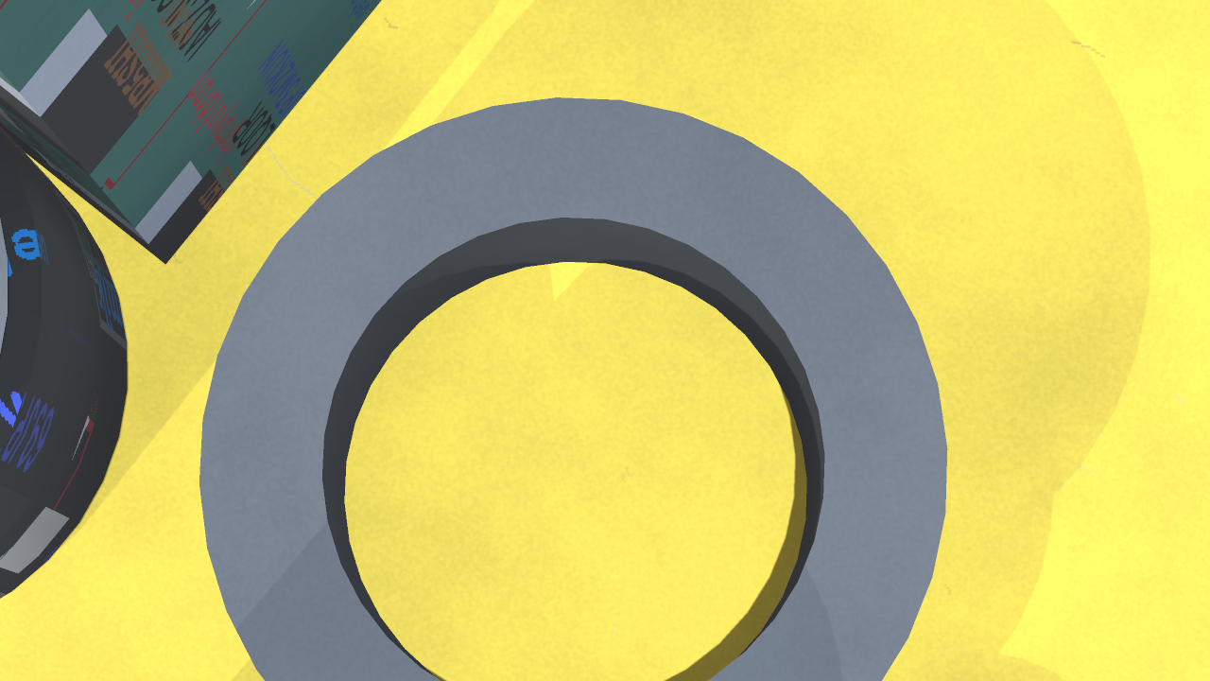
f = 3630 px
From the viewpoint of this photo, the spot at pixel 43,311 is 50.4 cm away.
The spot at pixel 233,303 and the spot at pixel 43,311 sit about 9.7 cm from each other.
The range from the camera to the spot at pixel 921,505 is 54.8 cm.
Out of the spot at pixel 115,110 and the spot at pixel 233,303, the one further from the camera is the spot at pixel 233,303.
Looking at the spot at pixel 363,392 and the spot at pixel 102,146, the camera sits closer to the spot at pixel 102,146.
